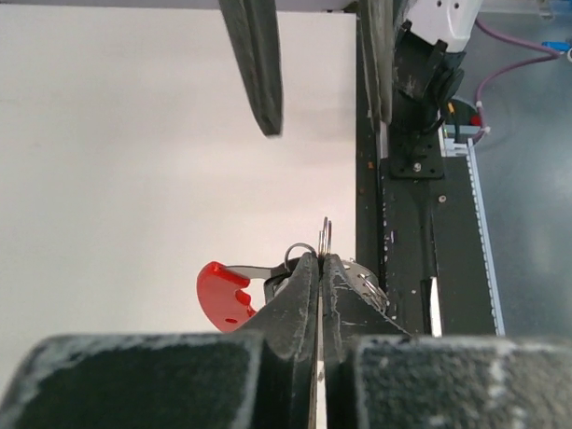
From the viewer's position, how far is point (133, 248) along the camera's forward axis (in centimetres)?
50.8

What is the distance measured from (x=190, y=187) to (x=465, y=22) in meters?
0.380

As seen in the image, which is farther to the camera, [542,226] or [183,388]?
[542,226]

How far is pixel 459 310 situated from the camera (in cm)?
43.0

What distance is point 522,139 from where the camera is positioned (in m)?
0.531

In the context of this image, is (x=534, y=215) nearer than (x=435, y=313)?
No

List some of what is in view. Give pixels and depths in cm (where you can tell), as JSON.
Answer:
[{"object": "keyring", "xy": [326, 236]}, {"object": "black base rail", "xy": [414, 258], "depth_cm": 46.5}]

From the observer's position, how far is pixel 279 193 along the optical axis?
528 mm

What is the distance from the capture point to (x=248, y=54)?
0.097m

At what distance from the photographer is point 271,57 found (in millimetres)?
102

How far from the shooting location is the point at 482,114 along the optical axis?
554 mm

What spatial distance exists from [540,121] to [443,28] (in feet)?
0.823

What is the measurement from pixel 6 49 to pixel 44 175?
0.283 metres

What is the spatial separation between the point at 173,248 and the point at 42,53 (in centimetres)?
43.7

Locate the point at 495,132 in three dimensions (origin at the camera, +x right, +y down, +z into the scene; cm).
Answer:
(29.8, -11.6, 54.0)

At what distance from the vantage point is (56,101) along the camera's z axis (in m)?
0.635

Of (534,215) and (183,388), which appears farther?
(534,215)

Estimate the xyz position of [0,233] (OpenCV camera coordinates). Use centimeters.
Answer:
(-35.3, 2.4, 53.3)
